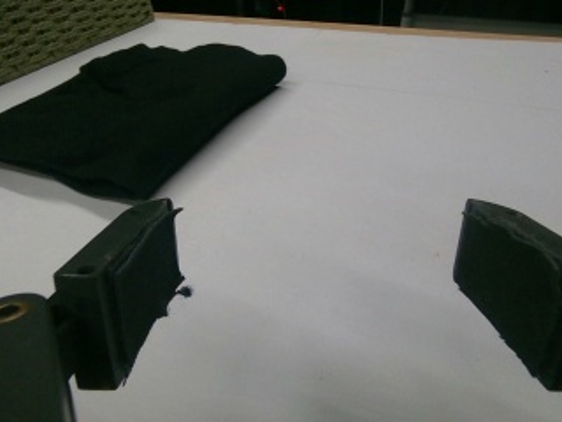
<question>In terms of distance to the camera, which is greater: the spot at pixel (404,403) or the spot at pixel (30,118)?</question>
<answer>spot at pixel (30,118)</answer>
<question>From the camera's point of view, is the spot at pixel (483,20) or the spot at pixel (83,380) farther away?</question>
<answer>spot at pixel (483,20)</answer>
<question>Which is nearest the camera out of the spot at pixel (136,292) and the spot at pixel (341,241)?</question>
<answer>spot at pixel (136,292)</answer>
<question>Between the spot at pixel (136,292) and the spot at pixel (483,20), how far is it, in cm?</question>
<answer>170.6</answer>
<question>What's the distance to the spot at pixel (237,266) from the camera position, in cm?</question>
<answer>17.6</answer>
